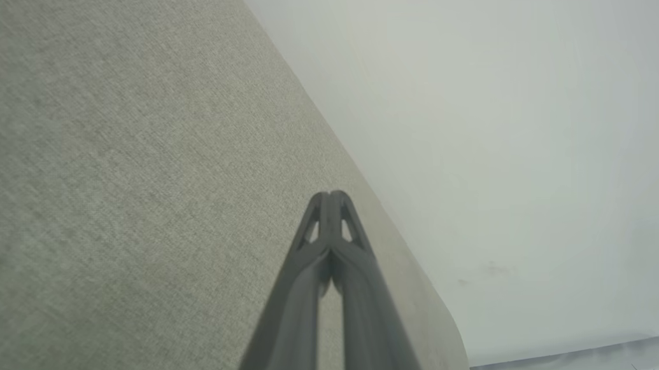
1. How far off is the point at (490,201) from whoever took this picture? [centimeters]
72.4 cm
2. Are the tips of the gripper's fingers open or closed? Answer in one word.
closed
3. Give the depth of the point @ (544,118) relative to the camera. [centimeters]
59.0 cm
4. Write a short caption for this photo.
Grey gripper over a plain woven-textured surface
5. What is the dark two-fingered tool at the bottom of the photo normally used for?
gripping and picking up objects
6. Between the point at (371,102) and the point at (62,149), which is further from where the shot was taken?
The point at (371,102)
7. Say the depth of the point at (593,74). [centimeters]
52.8 cm
